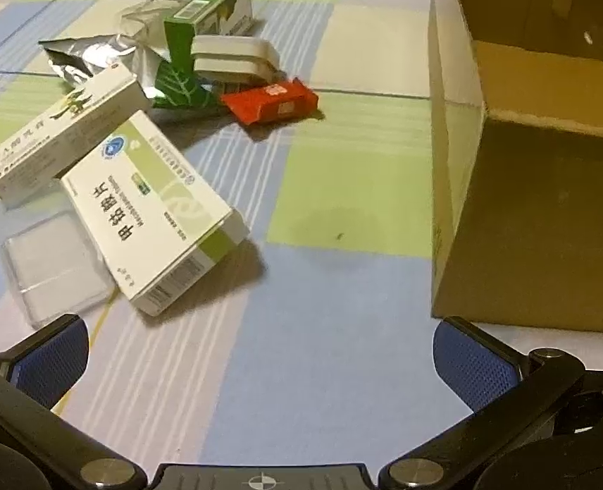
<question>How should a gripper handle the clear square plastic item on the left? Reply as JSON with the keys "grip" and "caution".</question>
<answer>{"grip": "light hold on opposite edges", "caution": "avoid squeezing hard, as thin plastic may crack"}</answer>
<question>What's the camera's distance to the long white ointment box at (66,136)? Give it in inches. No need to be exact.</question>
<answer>About 13 inches.</answer>
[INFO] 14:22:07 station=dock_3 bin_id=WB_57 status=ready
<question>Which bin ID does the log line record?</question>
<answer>WB_57</answer>
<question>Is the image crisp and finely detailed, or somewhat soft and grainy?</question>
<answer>The image is somewhat soft and grainy.</answer>
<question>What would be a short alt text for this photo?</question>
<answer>Gripper facing boxes and packets on patterned cloth</answer>
